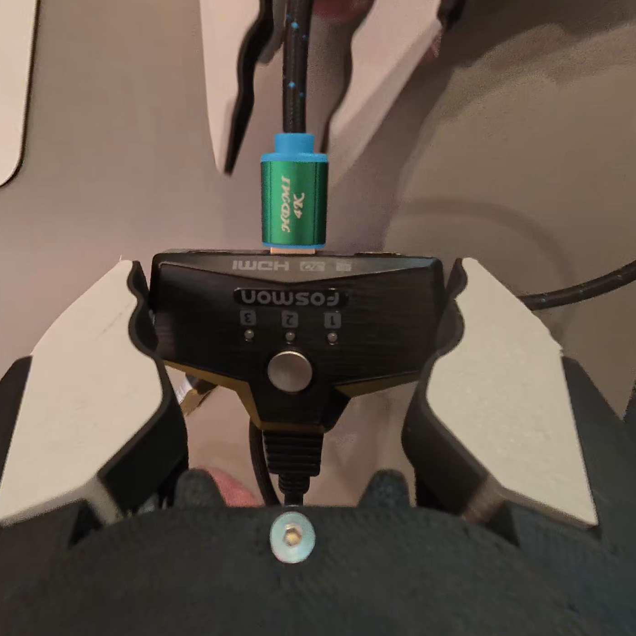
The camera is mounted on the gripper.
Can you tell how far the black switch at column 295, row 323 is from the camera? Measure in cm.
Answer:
Roughly 11.3 centimeters from the viewpoint.
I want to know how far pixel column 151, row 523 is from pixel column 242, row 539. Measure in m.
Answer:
0.013 meters or so.
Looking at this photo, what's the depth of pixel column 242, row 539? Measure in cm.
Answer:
The depth is 5.1 centimeters.
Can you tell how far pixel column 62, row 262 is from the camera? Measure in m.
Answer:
0.243 meters.
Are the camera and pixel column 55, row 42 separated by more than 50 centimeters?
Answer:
No.
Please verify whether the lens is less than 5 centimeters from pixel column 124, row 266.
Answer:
No.
